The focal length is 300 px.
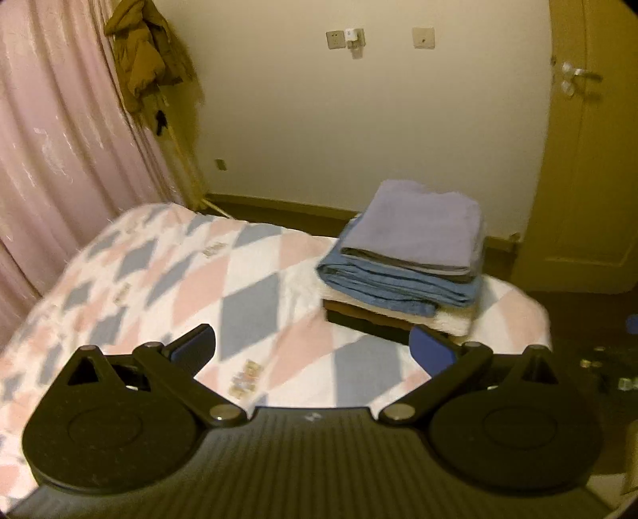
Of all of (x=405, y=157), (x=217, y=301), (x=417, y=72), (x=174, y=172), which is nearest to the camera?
(x=217, y=301)

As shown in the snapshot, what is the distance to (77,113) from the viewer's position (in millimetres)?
1135

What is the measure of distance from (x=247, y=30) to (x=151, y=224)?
44.24 inches

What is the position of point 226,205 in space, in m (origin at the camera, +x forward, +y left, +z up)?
(2.240, 0.683, 0.394)

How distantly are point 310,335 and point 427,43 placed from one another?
4.013 feet

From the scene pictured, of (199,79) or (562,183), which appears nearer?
(562,183)

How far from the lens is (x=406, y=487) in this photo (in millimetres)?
38

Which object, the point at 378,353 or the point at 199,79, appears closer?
the point at 378,353

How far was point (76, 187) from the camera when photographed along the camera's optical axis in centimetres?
124.9

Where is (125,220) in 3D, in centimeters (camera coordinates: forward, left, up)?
(111.5, 82.7, 15.5)

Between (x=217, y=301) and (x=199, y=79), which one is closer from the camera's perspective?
(x=217, y=301)

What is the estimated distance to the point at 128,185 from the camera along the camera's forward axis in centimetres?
159.8

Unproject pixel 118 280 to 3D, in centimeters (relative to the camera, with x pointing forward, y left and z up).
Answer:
(83.3, 65.0, -8.0)

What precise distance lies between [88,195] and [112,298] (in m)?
0.99

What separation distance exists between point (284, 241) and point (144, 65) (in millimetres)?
1308

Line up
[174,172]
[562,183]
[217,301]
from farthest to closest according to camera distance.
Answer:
[174,172] → [562,183] → [217,301]

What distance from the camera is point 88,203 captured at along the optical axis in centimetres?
134.3

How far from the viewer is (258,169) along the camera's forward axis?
191.0cm

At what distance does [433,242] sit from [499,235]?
1.29 metres

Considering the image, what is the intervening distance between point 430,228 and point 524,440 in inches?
17.70

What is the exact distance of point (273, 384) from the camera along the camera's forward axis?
1.710 ft

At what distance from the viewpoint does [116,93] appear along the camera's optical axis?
1.27 m

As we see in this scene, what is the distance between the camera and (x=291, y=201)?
6.488 feet
